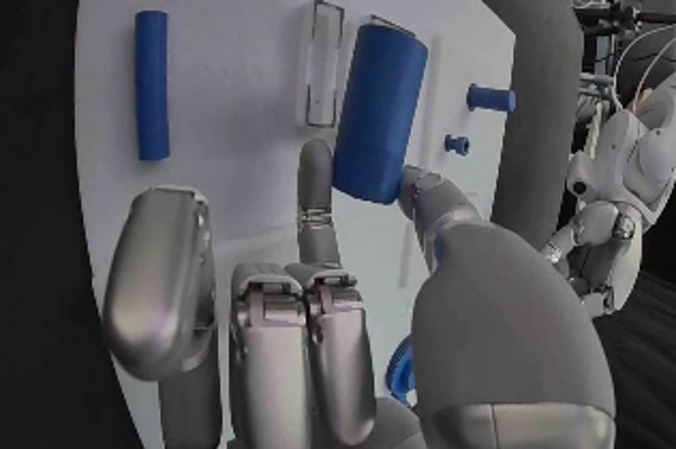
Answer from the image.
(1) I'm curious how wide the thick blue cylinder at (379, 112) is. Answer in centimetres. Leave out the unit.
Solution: 3.0
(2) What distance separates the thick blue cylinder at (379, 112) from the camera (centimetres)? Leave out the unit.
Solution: 11.4
